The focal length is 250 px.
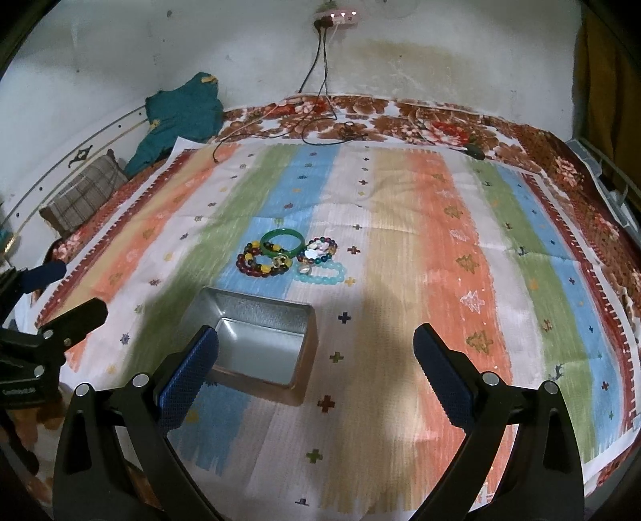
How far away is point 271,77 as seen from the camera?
0.858 m

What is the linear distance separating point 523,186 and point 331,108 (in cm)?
76.1

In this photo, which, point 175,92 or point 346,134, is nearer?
point 346,134

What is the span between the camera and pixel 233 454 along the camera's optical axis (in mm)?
184

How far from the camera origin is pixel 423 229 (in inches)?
16.07

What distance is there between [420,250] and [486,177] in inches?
15.77

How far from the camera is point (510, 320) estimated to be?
273 millimetres

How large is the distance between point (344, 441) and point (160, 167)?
0.978m

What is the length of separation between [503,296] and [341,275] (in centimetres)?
26.2

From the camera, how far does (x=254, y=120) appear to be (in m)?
0.873

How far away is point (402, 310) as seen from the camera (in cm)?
30.9

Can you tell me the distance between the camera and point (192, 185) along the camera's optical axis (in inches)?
23.44

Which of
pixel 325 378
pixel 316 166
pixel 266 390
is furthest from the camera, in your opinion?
pixel 316 166

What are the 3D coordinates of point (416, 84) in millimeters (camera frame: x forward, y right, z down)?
(753, 393, -719)

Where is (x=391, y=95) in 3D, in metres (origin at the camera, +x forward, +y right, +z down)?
(0.820, 0.294, -0.685)

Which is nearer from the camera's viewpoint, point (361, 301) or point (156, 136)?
point (361, 301)

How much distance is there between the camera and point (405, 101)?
79.5 centimetres
